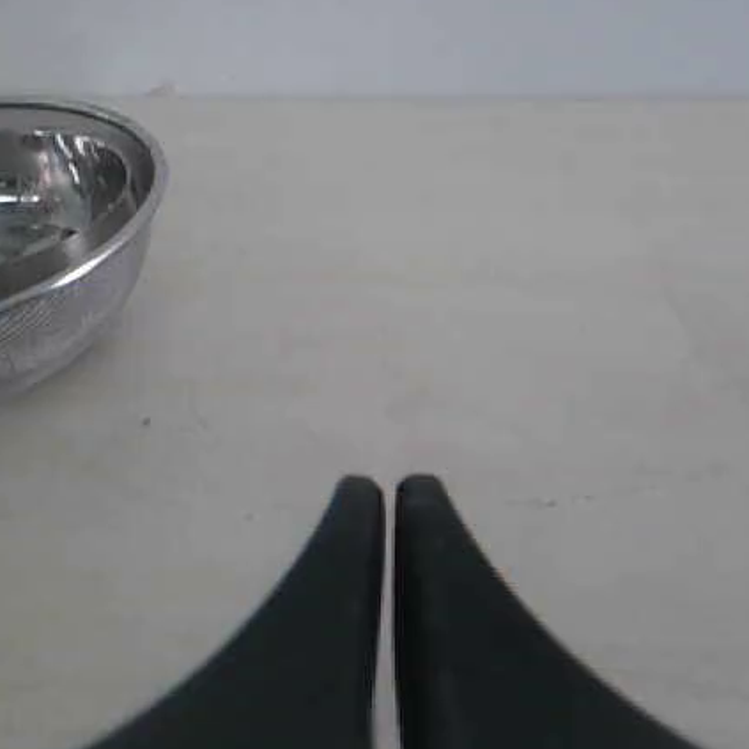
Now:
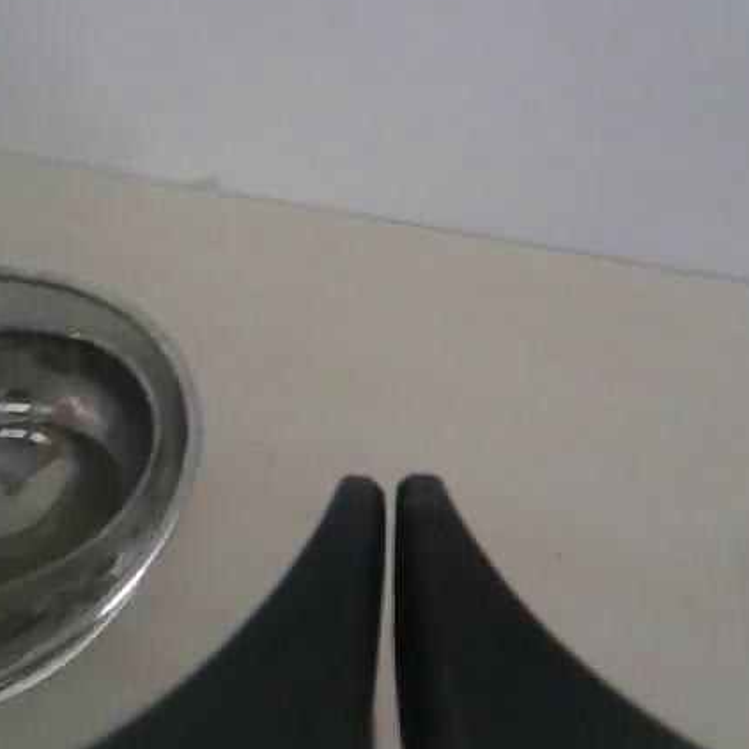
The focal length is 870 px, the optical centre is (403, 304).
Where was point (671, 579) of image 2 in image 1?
[597, 266]
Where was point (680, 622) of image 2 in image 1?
[607, 288]
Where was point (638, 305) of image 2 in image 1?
[549, 119]
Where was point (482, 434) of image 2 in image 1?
[421, 206]
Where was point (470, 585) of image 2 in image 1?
on the gripper
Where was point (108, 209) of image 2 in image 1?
hidden
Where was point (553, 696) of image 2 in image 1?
on the gripper
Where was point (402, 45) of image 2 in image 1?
out of view
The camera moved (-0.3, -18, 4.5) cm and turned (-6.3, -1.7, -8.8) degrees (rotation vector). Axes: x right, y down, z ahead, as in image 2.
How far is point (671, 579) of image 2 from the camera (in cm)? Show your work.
Same point in image 1: (597, 266)
Lens distortion: small
Corrected for the turn = (597, 266) rotated by (6.3, 1.7, 8.8) degrees = (637, 202)
Shift in y = 202 − 579 = -377 px
Pixels from centre = 202 − 304 = -102 px
Depth = (focal length × move down − pixels from centre × move ahead) / shift = (870 × (-18) − (-102) × 4.5) / (-377) = (-15660 − (-459)) / (-377) = -15201 / (-377) = 40.3 cm
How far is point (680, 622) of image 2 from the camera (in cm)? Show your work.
Same point in image 1: (607, 288)
Lens distortion: small
Corrected for the turn = (607, 288) rotated by (6.3, 1.7, 8.8) degrees = (643, 226)
Shift in y = 226 − 622 = -396 px
Pixels from centre = 226 − 304 = -78 px
Depth = (focal length × move down − pixels from centre × move ahead) / shift = (870 × (-18) − (-78) × 4.5) / (-396) = (-15660 − (-351)) / (-396) = -15309 / (-396) = 38.7 cm
